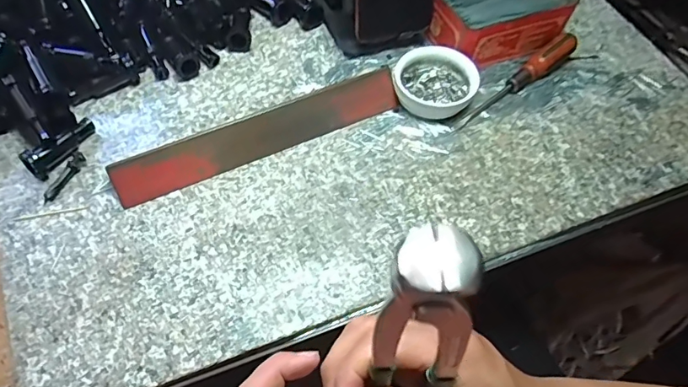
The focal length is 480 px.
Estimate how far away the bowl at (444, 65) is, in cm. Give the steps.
Edge pixels: (391, 81), (480, 81)
Physical size parallel to the image plane ~ 8.0 cm
Apparent size = 480 - 391 = 89 px
Depth = focal length * physical size / apparent size = 480 * 8.0 / 89 = 43.1 cm
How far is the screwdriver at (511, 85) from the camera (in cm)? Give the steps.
Edge pixels: (452, 129), (577, 37)
Physical size parallel to the image plane ~ 14.0 cm
Apparent size = sqrt((577 - 452)**2 + (129 - 37)**2) = 155 px
Depth = focal length * physical size / apparent size = 480 * 14.0 / 155 = 43.4 cm
